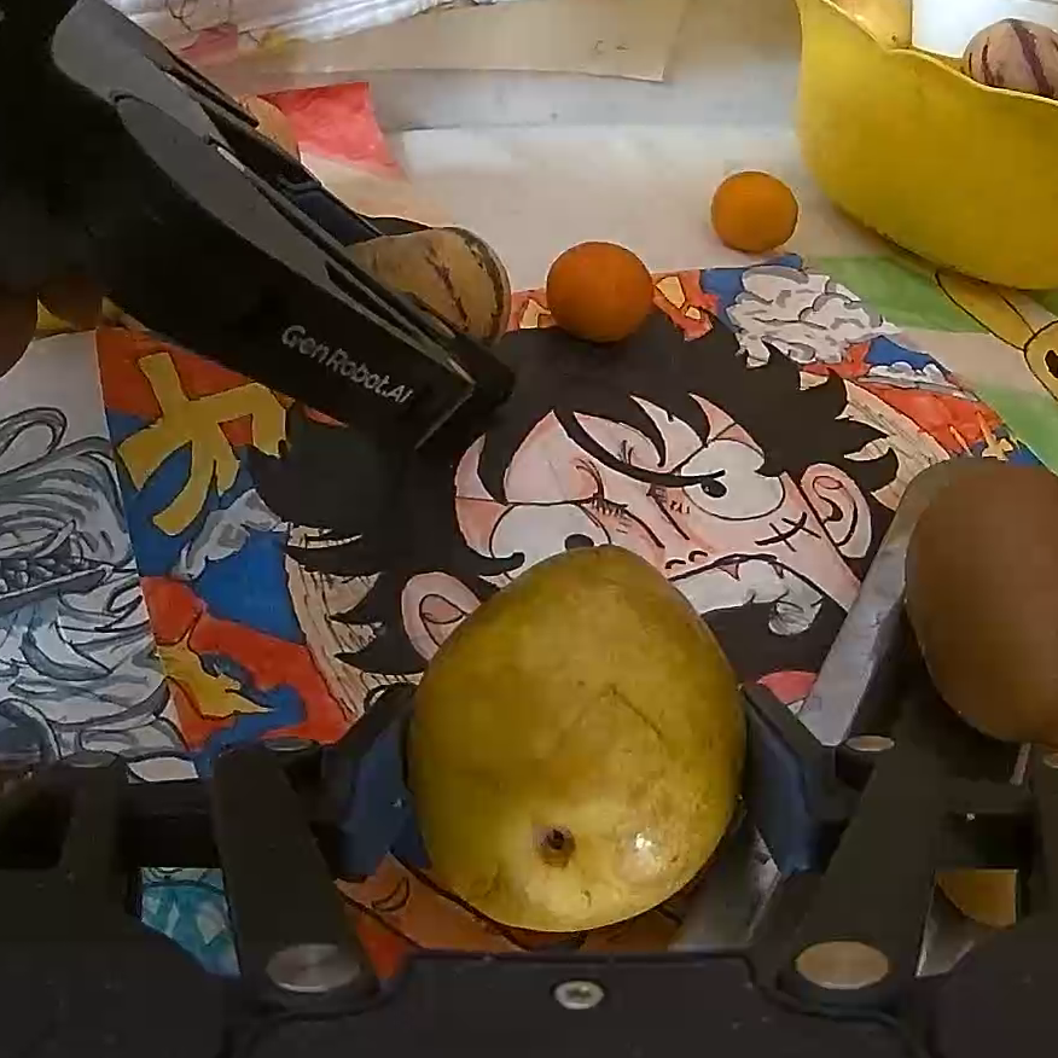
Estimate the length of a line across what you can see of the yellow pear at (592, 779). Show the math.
Real span ≈ 4.6 cm
Opposite edges: (460, 625), (685, 888)
Span in pixels = sqrt((685 - 460)^2 + (888 - 625)^2) = 346 px
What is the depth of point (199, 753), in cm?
15.0
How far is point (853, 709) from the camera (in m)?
0.173
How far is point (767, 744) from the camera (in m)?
0.110
